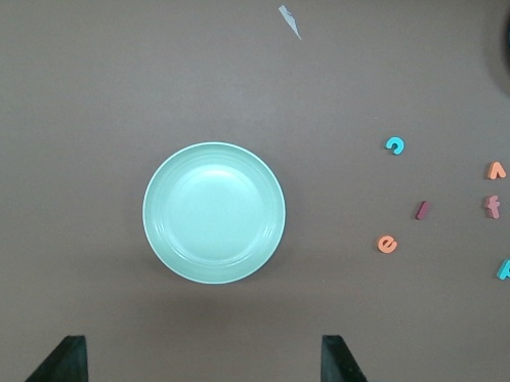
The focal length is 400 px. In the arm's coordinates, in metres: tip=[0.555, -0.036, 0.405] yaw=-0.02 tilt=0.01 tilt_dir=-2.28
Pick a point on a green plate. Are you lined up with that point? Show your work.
Green plate: pixel (214, 212)
Going straight down, the gripper lands at: (225, 211)
Offset right in the image ≈ -0.015 m
Offset up in the image ≈ -0.001 m
Image right, in the arm's axes = (cos(yaw), sin(yaw)) = (cos(-0.02), sin(-0.02)) = (1.000, -0.020)
Image up, in the arm's axes = (-sin(yaw), cos(yaw)) = (0.020, 1.000)
Move = offset right × image right + offset up × image up = -0.015 × (1.000, -0.020) + (-0.001) × (0.020, 1.000) = (-0.015, -0.001) m
New position = tip + move = (0.555, -0.036) + (-0.015, -0.001) = (0.540, -0.037) m
Length of the move = √((-0.015)² + (-0.001)²) = 0.015 m
Lined up (within 0.02 m)? 0.015 < 0.02, so yes
